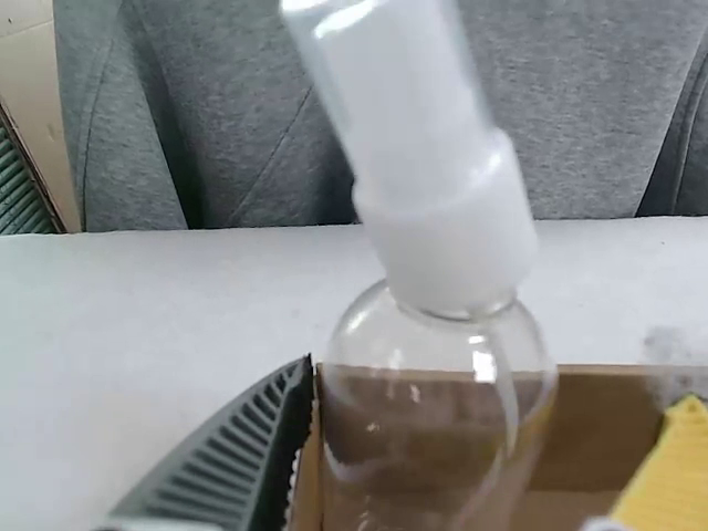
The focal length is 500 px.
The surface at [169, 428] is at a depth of 0.192 m.
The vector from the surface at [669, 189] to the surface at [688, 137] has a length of 0.037 m.
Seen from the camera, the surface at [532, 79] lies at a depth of 0.270 m.
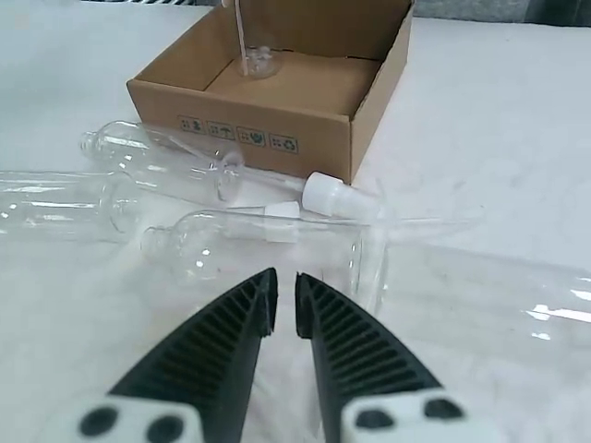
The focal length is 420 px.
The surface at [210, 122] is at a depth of 0.288 m.
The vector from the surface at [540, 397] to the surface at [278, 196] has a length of 0.185 m.
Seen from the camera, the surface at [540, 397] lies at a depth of 0.193 m.
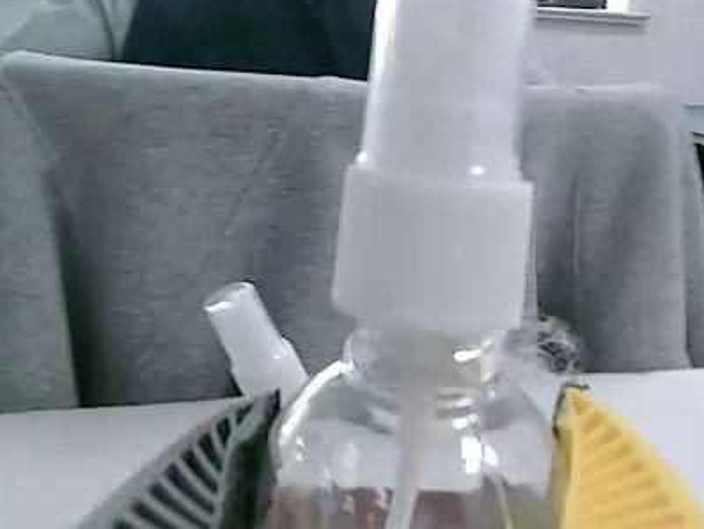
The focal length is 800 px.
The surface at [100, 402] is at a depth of 0.530 m.
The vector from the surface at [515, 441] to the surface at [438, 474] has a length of 0.012 m.
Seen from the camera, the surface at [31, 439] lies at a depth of 0.461 m.
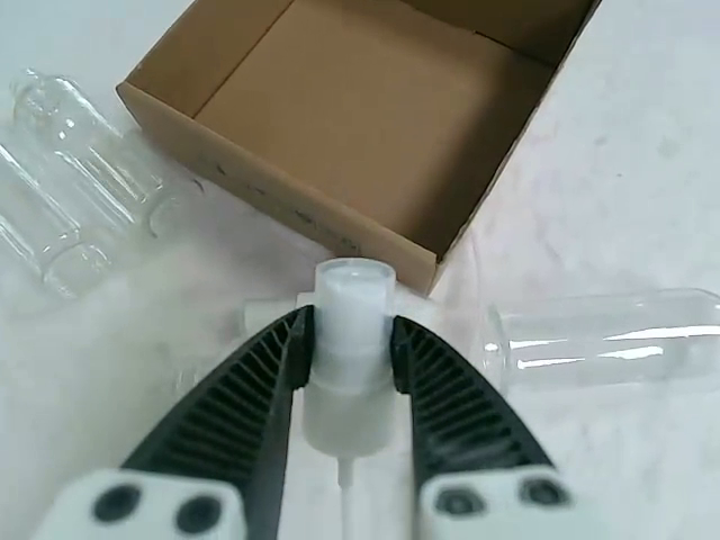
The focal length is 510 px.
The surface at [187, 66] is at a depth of 0.264 m.
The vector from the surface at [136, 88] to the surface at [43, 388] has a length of 0.143 m.
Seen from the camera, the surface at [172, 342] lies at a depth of 0.240 m.
